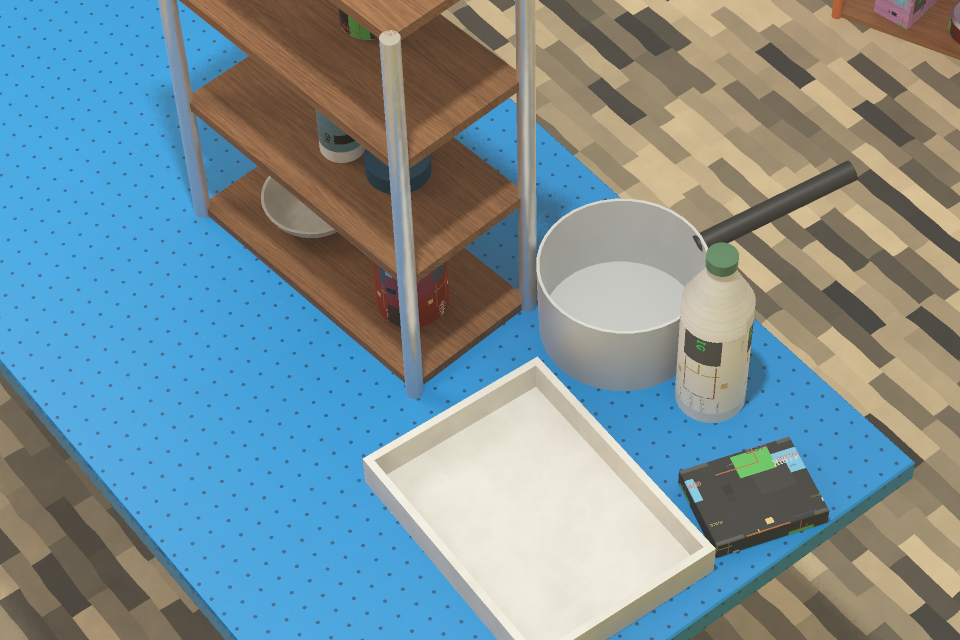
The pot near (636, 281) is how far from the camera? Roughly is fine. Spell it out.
two hundred forty-seven centimetres
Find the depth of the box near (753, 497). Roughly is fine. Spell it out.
two hundred twenty-eight centimetres
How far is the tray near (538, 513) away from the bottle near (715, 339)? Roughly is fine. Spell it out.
twenty-three centimetres
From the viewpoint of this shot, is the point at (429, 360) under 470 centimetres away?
yes
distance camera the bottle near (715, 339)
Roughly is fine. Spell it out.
two hundred twenty-six centimetres
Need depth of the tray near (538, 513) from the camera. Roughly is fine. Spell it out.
two hundred thirty centimetres
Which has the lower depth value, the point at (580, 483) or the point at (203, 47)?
the point at (580, 483)
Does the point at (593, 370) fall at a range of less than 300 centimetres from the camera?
yes
